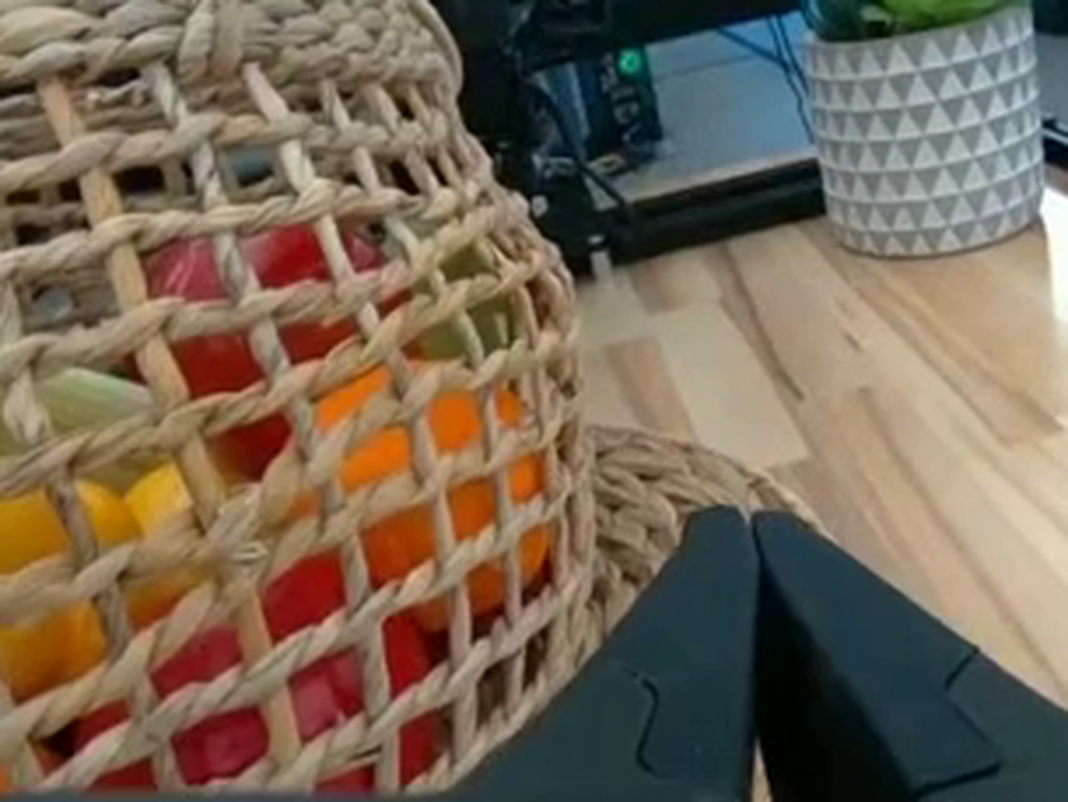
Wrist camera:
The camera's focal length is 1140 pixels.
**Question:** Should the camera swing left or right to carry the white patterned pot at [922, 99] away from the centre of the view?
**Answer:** left

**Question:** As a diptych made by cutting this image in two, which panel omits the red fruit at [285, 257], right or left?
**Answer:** right

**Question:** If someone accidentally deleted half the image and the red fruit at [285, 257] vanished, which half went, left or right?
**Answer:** left

